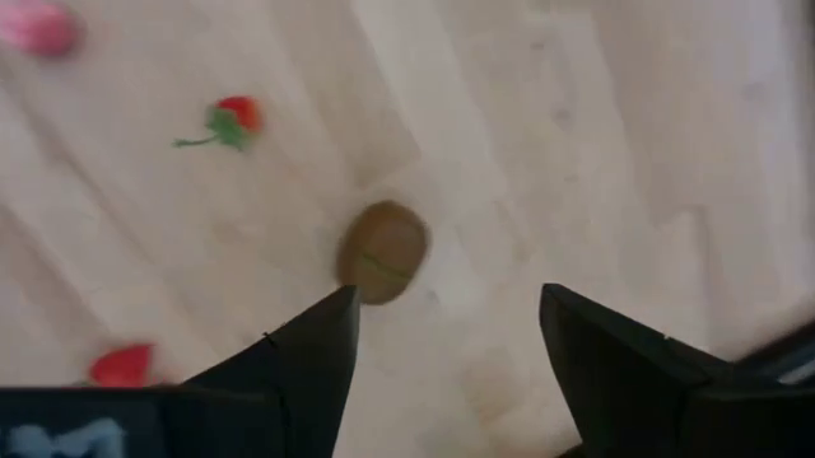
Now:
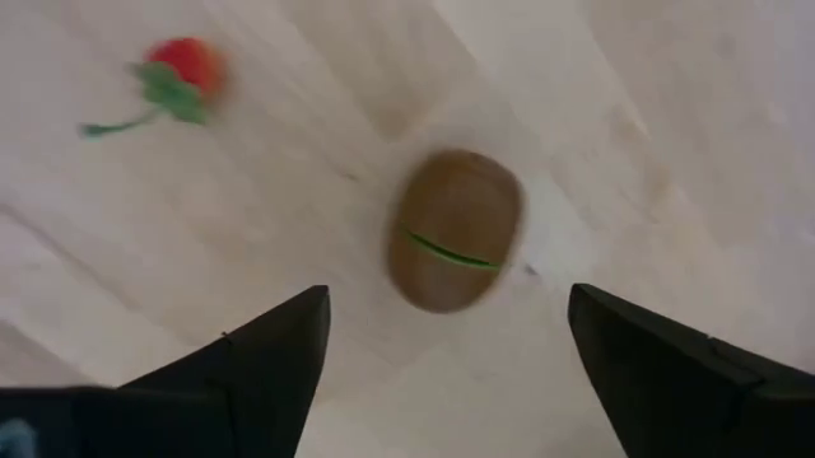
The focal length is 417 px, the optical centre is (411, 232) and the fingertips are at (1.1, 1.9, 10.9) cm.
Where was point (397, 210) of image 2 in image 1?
[351, 233]
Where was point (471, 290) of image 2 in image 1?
[387, 293]
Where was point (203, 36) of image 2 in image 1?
[256, 96]
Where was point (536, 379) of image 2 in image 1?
[421, 373]
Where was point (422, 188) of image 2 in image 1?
[371, 222]
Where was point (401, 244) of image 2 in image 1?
[347, 255]
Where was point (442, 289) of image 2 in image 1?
[368, 285]
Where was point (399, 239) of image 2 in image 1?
[347, 252]
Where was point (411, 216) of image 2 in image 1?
[361, 239]
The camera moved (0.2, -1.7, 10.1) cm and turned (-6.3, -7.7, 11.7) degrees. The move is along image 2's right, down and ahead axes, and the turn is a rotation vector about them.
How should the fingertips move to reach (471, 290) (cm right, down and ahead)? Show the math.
In image 1: (387, 293)
Lens distortion: small
Corrected for the turn = (387, 293) rotated by (6.3, 7.7, -11.7) degrees = (451, 245)
Shift in y = 245 - 290 = -45 px
Pixels from centre = 245 - 232 = 13 px
Depth = (focal length * move down - pixels from centre * move ahead) / shift = (417 * (-1.7) - 13 * 10.1) / (-45) = (-708.9 - 131.3) / (-45) = -840.2 / (-45) = 18.7 cm
Right of the camera = (x - centre x) * depth / focal length = (471 - 411) * 18.7 / 417 = 2.7 cm
Down from the camera = (y - centre y) * depth / focal length = (290 - 232) * 18.7 / 417 = 2.6 cm
Offset = (right, down, depth) - fingertips = (2.7, 2.6, 18.7) - (1.1, 1.9, 10.9) = (1.6, 0.7, 7.8) cm
Between the fingers? no
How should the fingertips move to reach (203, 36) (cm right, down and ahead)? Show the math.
In image 1: (256, 96)
Lens distortion: small
Corrected for the turn = (256, 96) rotated by (6.3, 7.7, -11.7) degrees = (284, 80)
Shift in x = 284 - 203 = 81 px
Pixels from centre = 284 - 411 = -127 px
Depth = (focal length * move right - pixels from centre * move ahead) / shift = (417 * 0.2 - (-127) * 10.1) / 81 = (83.4 - (-1282.7)) / 81 = 1366.1 / 81 = 16.9 cm
Right of the camera ~ -8.6 cm
Down from the camera ~ -8.0 cm
Offset = (right, down, depth) - fingertips = (-8.6, -8.0, 16.9) - (1.1, 1.9, 10.9) = (-9.7, -9.9, 6.0) cm
Between the fingers? no
